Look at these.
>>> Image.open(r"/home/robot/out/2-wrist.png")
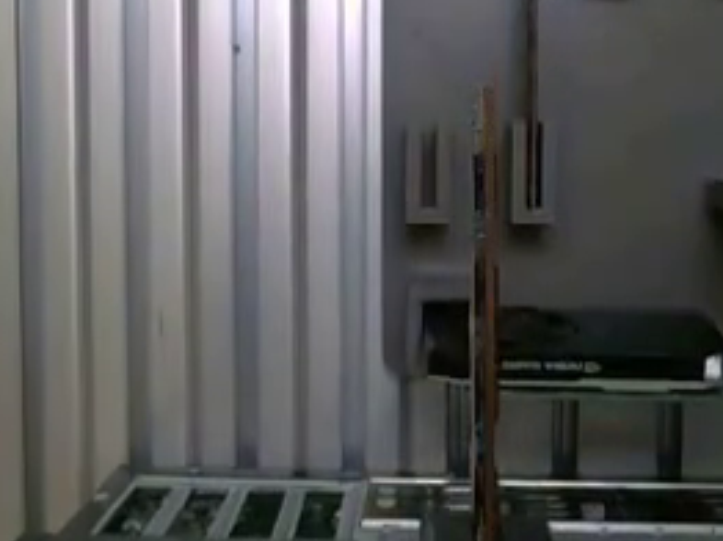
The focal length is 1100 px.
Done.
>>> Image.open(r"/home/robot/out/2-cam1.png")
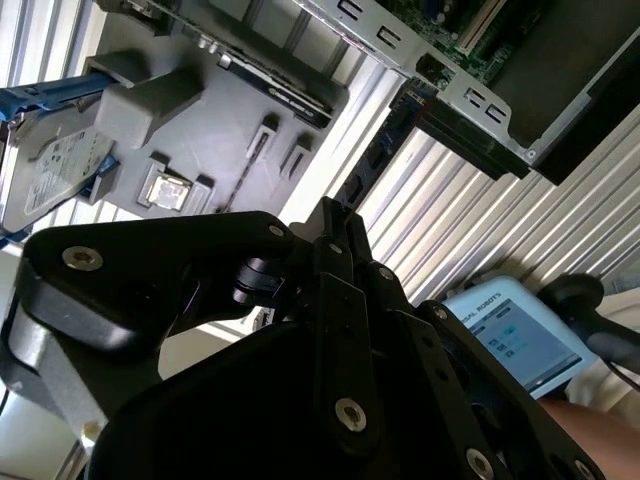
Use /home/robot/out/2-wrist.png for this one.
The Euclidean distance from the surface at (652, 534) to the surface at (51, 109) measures 25.6 centimeters.
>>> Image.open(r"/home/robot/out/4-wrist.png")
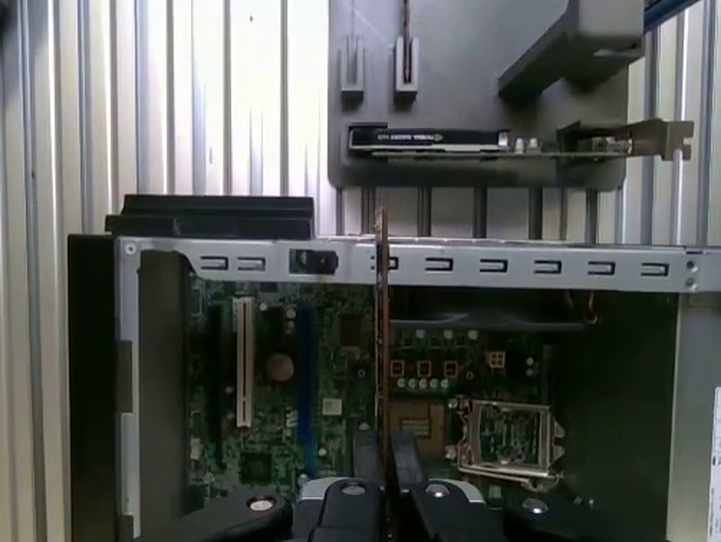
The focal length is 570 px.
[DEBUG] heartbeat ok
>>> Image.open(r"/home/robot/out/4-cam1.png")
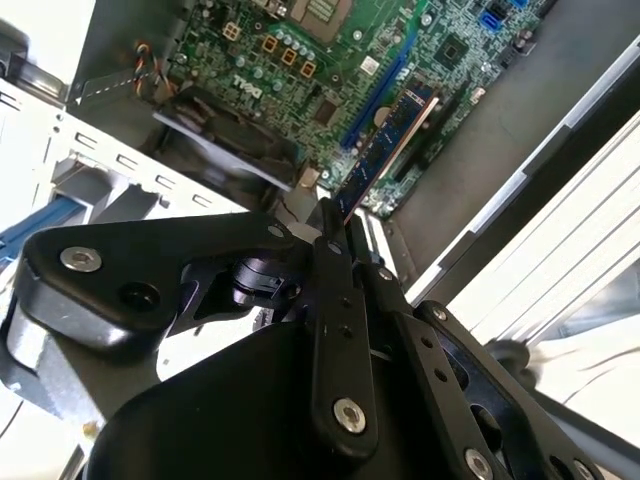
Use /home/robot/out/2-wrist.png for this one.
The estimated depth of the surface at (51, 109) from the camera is 40.0 centimeters.
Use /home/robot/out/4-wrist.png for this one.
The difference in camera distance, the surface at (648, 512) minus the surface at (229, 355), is -11.3 centimeters.
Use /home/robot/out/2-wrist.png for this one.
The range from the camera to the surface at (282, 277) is 40.3 centimeters.
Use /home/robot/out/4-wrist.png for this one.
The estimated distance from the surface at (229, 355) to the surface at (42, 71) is 23.6 centimeters.
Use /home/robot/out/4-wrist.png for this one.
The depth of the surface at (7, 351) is 39.4 centimeters.
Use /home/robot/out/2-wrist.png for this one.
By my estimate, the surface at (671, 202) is 38.6 centimeters from the camera.
